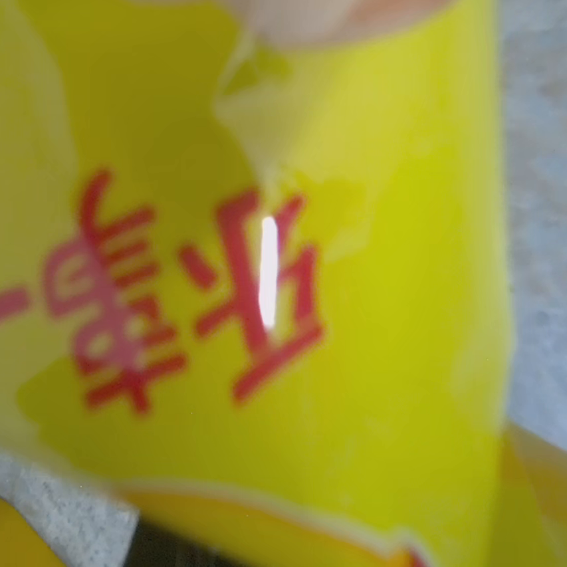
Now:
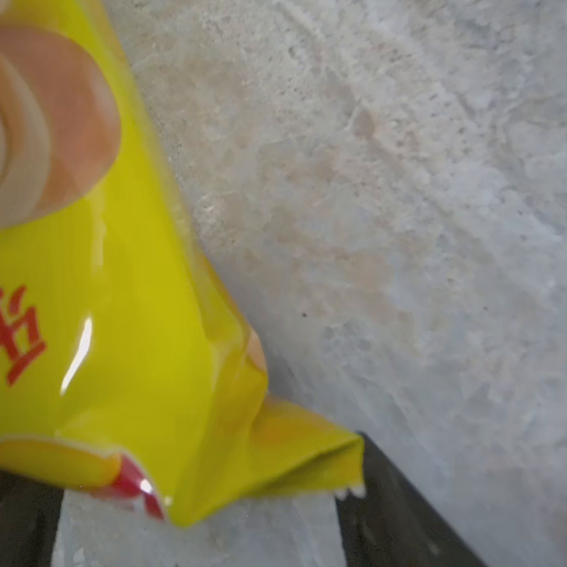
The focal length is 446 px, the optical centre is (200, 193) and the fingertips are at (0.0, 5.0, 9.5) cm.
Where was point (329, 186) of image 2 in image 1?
out of view
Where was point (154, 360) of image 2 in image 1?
[452, 370]
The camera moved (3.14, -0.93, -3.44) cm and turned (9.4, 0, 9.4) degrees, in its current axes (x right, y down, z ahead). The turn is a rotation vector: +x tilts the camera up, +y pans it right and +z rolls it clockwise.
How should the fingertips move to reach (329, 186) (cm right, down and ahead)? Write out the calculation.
Same point in image 1: out of view, so can't triangulate
Depth by eye ≈ 10.5 cm
Right of the camera = (x - centre x) × depth / focal length = (329 - 200) × 10.5 / 446 = 3.0 cm
Down from the camera = (y - centre y) × depth / focal length = (186 - 193) × 10.5 / 446 = -0.2 cm
Offset = (right, down, depth) - fingertips = (3.0, -0.2, 10.5) - (0.0, 5.0, 9.5) = (3.0, -5.2, 1.0) cm
Would closing now pinch that exact spot? no
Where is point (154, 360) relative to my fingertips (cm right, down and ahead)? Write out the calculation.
Same point in image 1: (452, 370)
Lens distortion: small
Corrected for the turn = (452, 370) rotated by (-9.4, 0, -9.4) degrees = (505, 412)
Disparity in x = 505 - 154 = 351 px
Pixels from centre = 505 - 200 = 305 px
Depth = (focal length × move right - pixels from centre × move ahead) / disparity = (446 × 3.14 - 305 × (-3.44)) / 351 = (1400.44 - (-1049.2)) / 351 = 2449.64 / 351 = 7.0 cm
Right of the camera = (x - centre x) × depth / focal length = (154 - 200) × 7.0 / 446 = -0.7 cm
Down from the camera = (y - centre y) × depth / focal length = (360 - 193) × 7.0 / 446 = 2.6 cm
Offset = (right, down, depth) - fingertips = (-0.7, 2.6, 7.0) - (0.0, 5.0, 9.5) = (-0.7, -2.4, -2.5) cm
Would closing now pinch that exact spot? no
